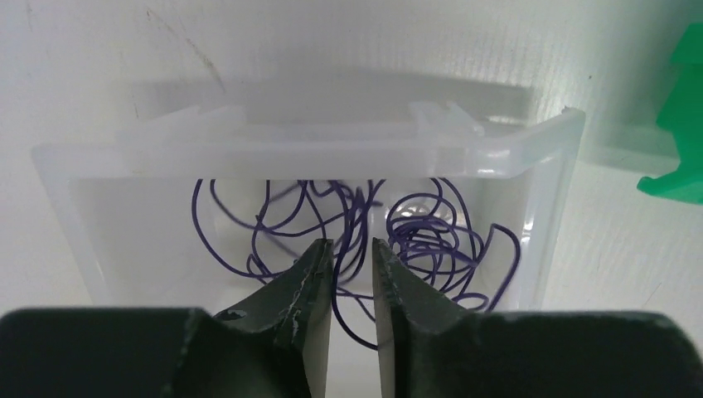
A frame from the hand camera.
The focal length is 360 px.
[INFO] lens-to-pixel (34,318) distance: 3 cm
[INFO] lens-to-pixel (82,259) distance: 23 cm
[INFO] lens-to-pixel (613,245) distance: 19 cm
[INFO] lens-to-pixel (500,334) distance: 3 cm
[INFO] lens-to-pixel (530,202) distance: 18 cm
[INFO] lens-to-pixel (60,111) distance: 19 cm
[INFO] pixel (60,111) to pixel (34,318) dist: 21 cm
[INFO] pixel (444,227) range from camera: 19 cm
